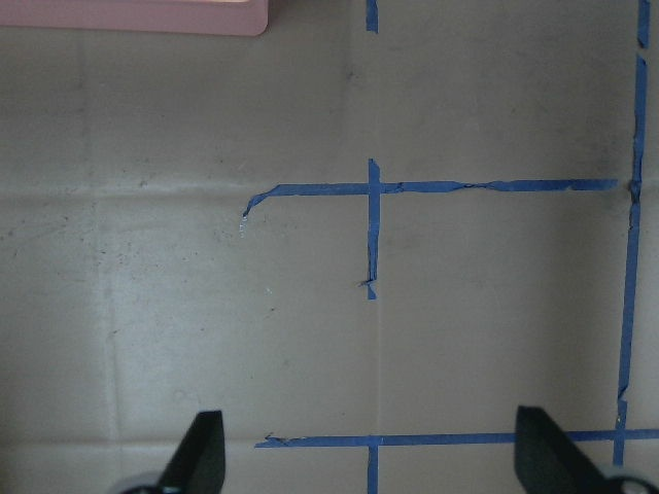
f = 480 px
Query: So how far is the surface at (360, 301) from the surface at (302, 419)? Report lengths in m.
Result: 0.128
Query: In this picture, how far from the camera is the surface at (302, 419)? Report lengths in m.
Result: 0.456
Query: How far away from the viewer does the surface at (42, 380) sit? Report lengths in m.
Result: 0.450
